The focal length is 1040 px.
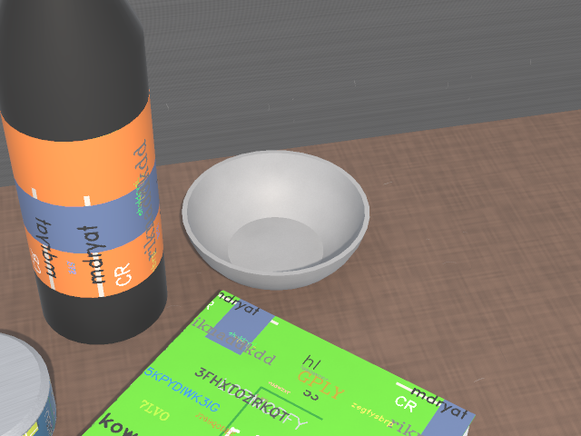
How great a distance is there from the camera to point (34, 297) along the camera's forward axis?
24.99 inches

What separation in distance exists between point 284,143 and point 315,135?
0.103 ft

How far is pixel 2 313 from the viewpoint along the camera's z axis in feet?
2.048

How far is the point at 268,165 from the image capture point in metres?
0.684

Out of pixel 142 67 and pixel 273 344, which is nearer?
pixel 142 67

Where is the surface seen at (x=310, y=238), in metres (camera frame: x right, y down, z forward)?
(0.013, 0.013, 0.671)

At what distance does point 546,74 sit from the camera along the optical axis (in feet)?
3.427

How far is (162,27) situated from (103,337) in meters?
0.384

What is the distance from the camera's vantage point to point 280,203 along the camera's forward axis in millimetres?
687

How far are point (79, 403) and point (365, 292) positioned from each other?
185mm

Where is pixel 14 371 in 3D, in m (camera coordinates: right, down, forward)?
(-0.145, 0.081, 0.547)

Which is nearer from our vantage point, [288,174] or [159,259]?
[159,259]

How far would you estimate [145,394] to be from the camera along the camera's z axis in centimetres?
54.6

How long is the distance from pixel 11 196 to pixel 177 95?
28.7 cm

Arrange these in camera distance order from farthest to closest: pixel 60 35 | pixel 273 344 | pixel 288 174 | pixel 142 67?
pixel 288 174 > pixel 273 344 > pixel 142 67 > pixel 60 35

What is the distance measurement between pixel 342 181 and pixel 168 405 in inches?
7.85

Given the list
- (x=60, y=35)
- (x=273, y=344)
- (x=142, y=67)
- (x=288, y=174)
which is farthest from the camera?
(x=288, y=174)

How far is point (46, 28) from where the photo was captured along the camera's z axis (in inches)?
18.69

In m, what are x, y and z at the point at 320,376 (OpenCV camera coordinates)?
(0.016, 0.085, 0.557)

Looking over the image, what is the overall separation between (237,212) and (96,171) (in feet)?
0.560

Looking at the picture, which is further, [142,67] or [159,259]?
[159,259]

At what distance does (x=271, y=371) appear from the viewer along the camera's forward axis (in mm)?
559

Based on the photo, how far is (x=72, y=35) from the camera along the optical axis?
47.7 cm
